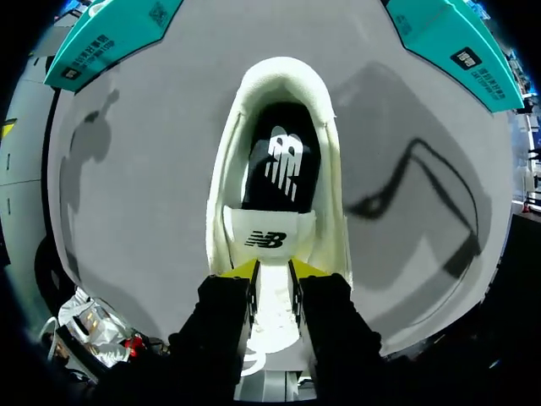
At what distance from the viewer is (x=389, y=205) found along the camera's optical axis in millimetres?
187

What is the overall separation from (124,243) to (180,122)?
21.6cm

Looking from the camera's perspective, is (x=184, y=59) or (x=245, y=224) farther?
(x=184, y=59)

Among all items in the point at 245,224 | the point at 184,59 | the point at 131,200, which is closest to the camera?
the point at 245,224

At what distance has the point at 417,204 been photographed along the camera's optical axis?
18.4 cm

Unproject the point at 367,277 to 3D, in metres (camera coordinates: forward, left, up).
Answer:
(0.199, -0.124, -0.112)

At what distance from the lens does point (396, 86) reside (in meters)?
0.167

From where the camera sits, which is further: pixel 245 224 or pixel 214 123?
pixel 214 123

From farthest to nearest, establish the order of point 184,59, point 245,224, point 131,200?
point 131,200
point 184,59
point 245,224

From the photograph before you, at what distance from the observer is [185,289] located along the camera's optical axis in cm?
21.2

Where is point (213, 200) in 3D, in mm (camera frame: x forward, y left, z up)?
(108, 38, -4)

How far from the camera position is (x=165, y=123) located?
18.7 centimetres

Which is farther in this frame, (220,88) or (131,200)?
(131,200)

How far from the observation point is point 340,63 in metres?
0.169

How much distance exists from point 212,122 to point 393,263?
0.295 m

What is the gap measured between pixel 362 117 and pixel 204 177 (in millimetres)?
194

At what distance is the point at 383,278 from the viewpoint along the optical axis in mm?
199

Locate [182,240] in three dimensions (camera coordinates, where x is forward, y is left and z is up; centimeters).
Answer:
(20.3, 11.8, -5.9)

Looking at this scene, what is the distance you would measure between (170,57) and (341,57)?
0.799 ft

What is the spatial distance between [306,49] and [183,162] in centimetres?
20.8

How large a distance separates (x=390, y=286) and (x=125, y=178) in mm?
426

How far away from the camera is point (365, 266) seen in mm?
197

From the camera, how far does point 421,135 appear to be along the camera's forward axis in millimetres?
173
